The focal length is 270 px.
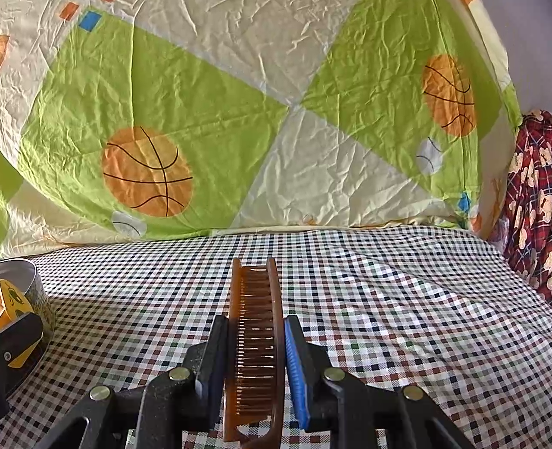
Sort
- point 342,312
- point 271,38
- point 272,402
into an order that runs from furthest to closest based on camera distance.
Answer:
point 271,38 → point 342,312 → point 272,402

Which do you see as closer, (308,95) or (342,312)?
(342,312)

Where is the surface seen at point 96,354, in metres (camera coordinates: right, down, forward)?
(-0.174, 0.123, 0.191)

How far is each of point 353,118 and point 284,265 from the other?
25.6 cm

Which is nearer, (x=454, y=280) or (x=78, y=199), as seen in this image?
(x=454, y=280)

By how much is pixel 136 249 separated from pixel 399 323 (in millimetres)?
422

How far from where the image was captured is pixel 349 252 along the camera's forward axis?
37.2 centimetres

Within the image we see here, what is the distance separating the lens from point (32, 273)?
0.246 meters

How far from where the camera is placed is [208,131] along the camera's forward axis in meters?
0.375

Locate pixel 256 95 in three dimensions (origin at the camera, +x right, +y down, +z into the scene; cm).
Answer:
(-2.6, -19.5, 36.5)

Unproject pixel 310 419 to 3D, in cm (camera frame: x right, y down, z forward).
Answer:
(1.1, 5.3, 5.8)

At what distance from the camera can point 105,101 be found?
0.329m

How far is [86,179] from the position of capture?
36.8 centimetres

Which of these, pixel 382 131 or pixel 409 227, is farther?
pixel 409 227

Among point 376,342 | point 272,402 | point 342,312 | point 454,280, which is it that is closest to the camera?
point 272,402

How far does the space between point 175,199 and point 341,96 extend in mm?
311

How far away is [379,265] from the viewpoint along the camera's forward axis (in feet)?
1.092

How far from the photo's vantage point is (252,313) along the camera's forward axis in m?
0.112

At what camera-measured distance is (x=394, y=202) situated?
439mm

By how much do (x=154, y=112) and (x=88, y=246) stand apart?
30.3 cm

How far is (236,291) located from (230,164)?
1.007 feet

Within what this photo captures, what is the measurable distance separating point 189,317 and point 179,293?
52mm

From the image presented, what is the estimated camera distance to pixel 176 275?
0.336m
